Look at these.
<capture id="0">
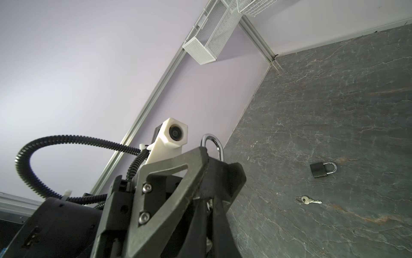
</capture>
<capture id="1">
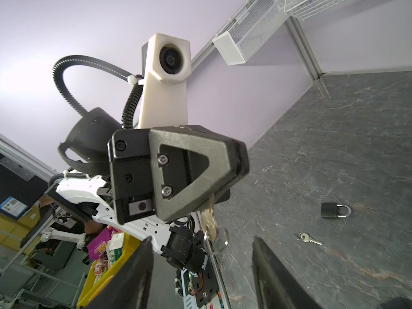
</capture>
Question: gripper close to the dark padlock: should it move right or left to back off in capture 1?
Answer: Left

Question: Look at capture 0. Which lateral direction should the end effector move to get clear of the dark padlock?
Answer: Left

